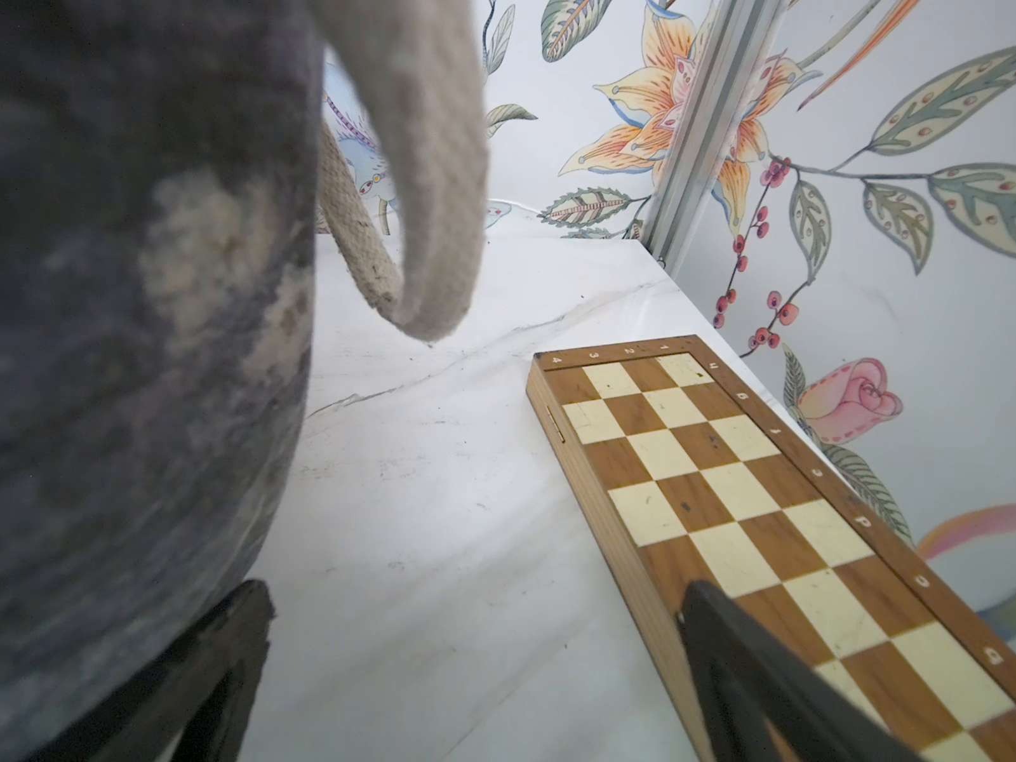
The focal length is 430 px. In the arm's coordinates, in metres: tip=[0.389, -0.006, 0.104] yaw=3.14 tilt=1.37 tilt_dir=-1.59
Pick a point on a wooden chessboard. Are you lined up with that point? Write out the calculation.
Wooden chessboard: pixel (735, 502)
Spot straight below the gripper: (454, 735)
Gap right in the image ≈ 0.127 m
Gap up in the image ≈ 0.075 m
Image right, in the arm's axes = (cos(yaw), sin(yaw)) = (cos(3.14), sin(3.14)) = (-1.000, 0.002)
Image up, in the arm's axes = (-sin(yaw), cos(yaw)) = (-0.002, -1.000)
Move = gap right * image right + gap up * image up = 0.127 * (-1.000, 0.002) + 0.075 * (-0.002, -1.000) = (-0.127, -0.075) m
New position = tip + move = (0.389, -0.006) + (-0.127, -0.075) = (0.262, -0.081) m
Distance to move = sqrt((-0.127)^2 + (-0.075)^2) = 0.147 m
Lined up (within 0.02 m)? 0.147 >= 0.02, so no
